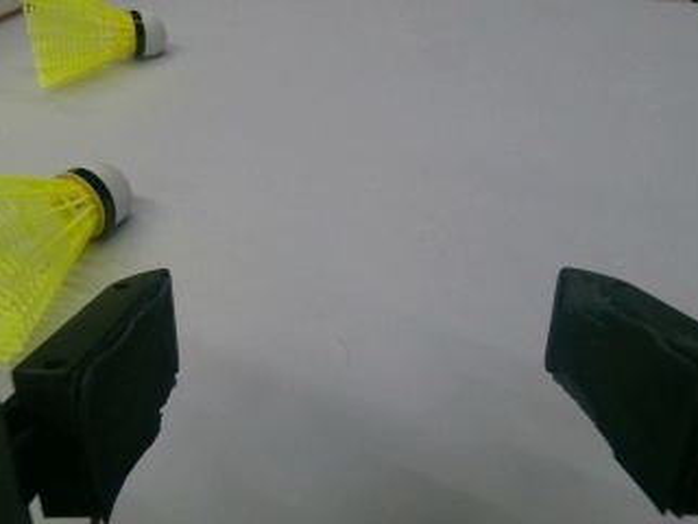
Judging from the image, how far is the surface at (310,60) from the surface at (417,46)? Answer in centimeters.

Around 7.1cm, point to point.

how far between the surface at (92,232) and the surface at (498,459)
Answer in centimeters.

The distance is about 15.7cm.

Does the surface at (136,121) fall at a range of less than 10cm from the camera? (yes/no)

no

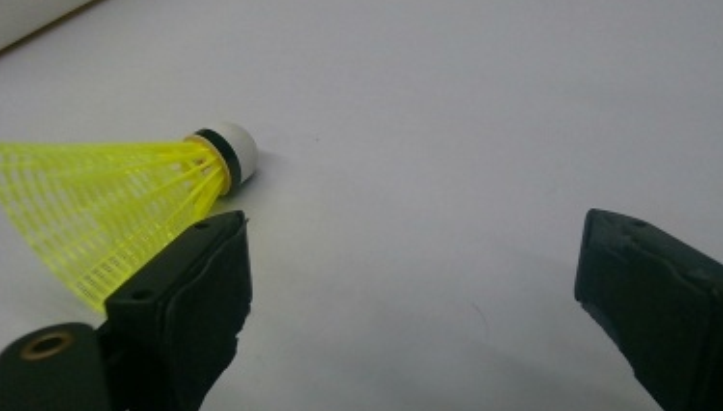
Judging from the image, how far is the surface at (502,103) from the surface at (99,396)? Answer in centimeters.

Around 18.3cm, point to point.

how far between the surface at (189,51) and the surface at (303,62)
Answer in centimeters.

The distance is about 8.2cm.

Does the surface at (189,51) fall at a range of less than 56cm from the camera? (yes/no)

yes

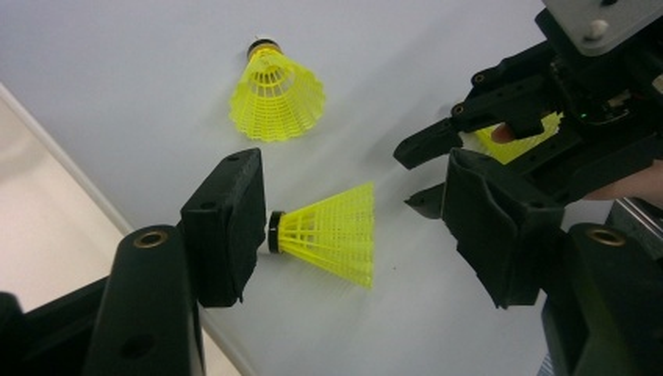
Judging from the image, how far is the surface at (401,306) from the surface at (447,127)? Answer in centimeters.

Around 11.9cm, point to point.

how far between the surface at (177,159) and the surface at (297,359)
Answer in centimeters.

The distance is about 15.1cm.

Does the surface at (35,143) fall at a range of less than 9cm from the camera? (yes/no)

no

